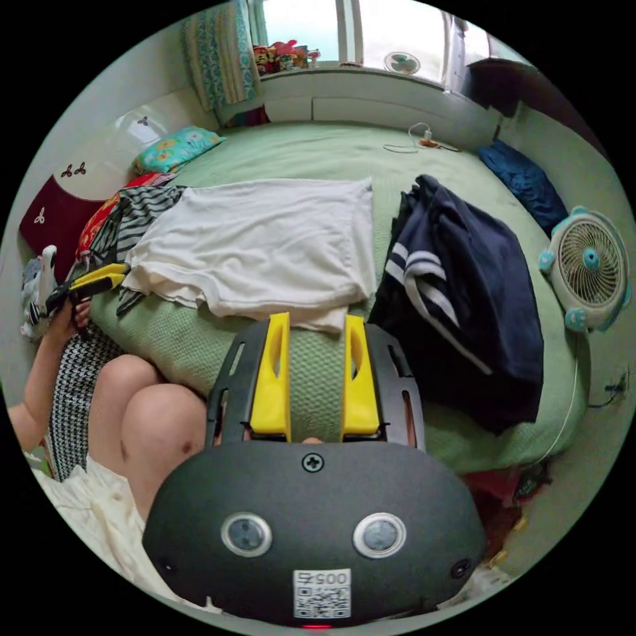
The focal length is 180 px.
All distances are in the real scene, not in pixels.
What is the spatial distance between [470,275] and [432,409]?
15.4 cm

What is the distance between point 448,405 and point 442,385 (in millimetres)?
30

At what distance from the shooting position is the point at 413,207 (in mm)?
235

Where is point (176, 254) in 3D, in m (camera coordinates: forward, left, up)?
(0.284, 0.281, 0.134)

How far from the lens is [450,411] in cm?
17.6

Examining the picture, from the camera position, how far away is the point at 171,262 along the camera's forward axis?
280mm

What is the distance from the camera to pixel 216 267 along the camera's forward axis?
0.270 m

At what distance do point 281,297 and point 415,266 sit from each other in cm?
16.0

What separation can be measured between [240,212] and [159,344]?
296 mm

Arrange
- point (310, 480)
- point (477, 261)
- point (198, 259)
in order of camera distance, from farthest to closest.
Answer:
point (198, 259), point (477, 261), point (310, 480)

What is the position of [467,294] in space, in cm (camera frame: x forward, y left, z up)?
(14.4, -14.2, 2.7)

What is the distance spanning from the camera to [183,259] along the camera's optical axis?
0.279 metres

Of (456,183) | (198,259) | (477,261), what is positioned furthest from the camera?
(456,183)

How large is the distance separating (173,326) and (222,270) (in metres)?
0.123

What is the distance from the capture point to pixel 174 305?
257mm

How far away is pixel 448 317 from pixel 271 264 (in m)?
0.235

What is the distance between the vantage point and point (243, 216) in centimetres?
31.6

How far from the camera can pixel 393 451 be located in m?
0.046

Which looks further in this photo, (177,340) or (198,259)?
(198,259)

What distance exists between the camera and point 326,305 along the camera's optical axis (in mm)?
218

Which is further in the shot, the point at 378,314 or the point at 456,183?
the point at 456,183

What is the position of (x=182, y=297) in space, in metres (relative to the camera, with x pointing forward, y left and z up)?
(0.253, 0.225, 0.041)

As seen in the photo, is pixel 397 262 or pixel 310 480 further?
pixel 397 262
